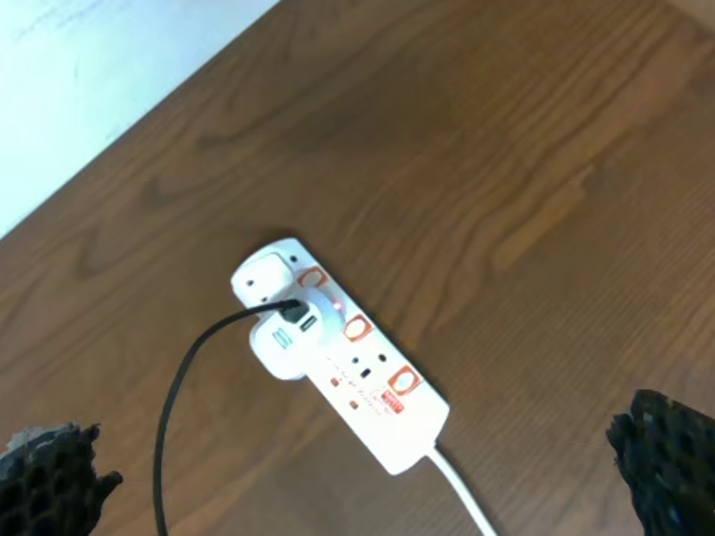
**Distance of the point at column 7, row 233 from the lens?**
51.7 centimetres.

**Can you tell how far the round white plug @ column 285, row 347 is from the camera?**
38.7 centimetres.

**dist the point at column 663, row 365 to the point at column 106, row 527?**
45.9 centimetres.

